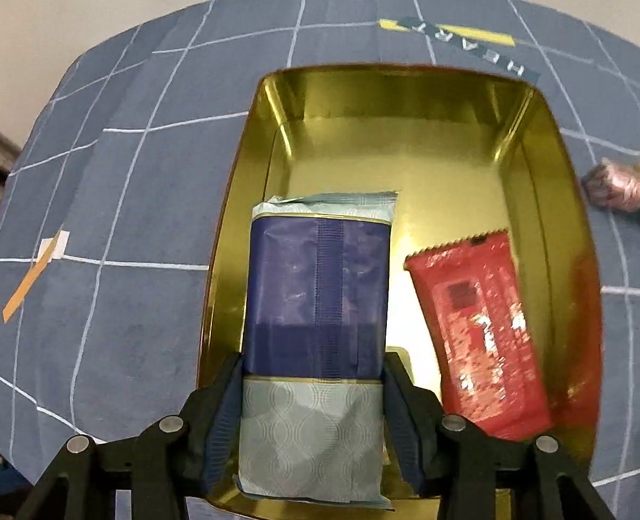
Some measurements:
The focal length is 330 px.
1. The point at (558,261) — depth?
roughly 148 millimetres
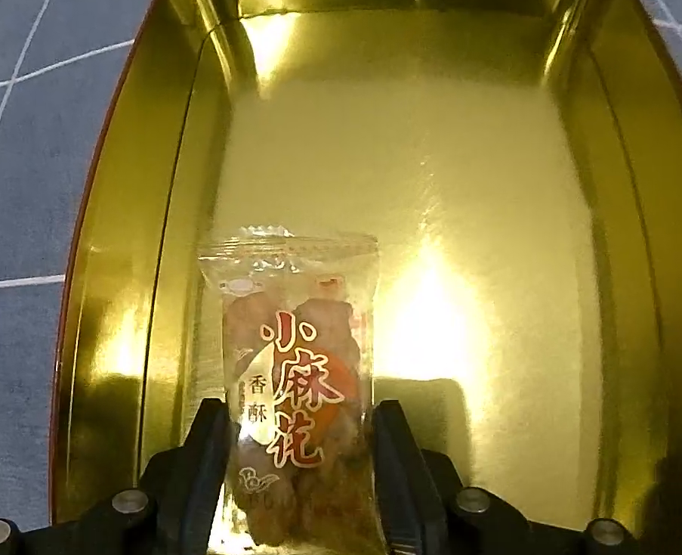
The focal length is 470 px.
2. The point at (514,318) — depth?
roughly 140 millimetres
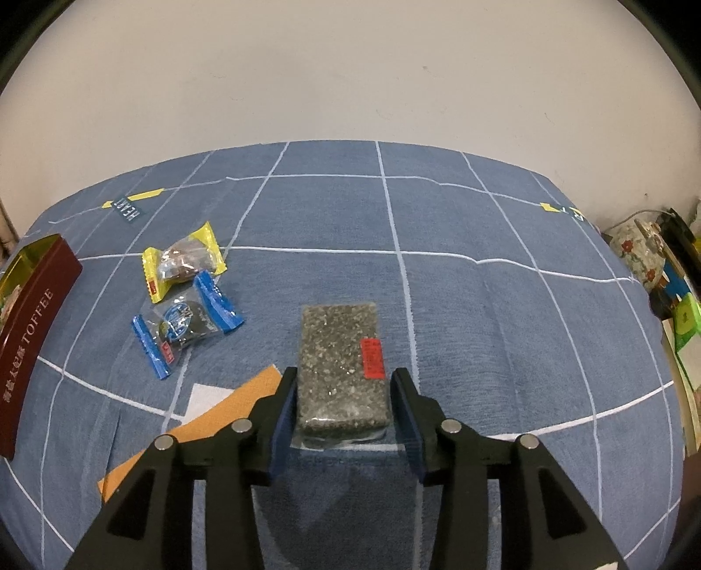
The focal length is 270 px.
3. The point at (409,363) — depth?
roughly 132 millimetres
